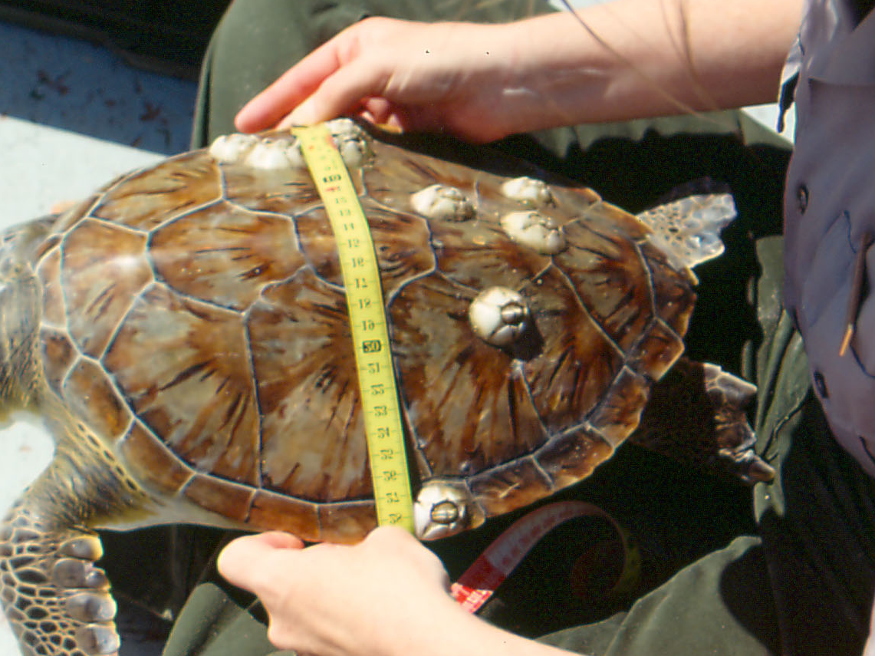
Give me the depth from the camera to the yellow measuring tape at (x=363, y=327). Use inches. Roughly 21.7 inches.
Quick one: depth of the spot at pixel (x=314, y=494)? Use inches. Roughly 21.9 inches.
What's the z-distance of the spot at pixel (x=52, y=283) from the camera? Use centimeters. Roughly 58.4 centimeters.
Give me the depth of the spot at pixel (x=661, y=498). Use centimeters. Roughly 59.7 centimeters.
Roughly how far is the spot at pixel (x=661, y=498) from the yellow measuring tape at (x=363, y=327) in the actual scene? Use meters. Roughly 0.230 meters.
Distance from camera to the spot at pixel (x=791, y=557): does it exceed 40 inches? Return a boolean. False
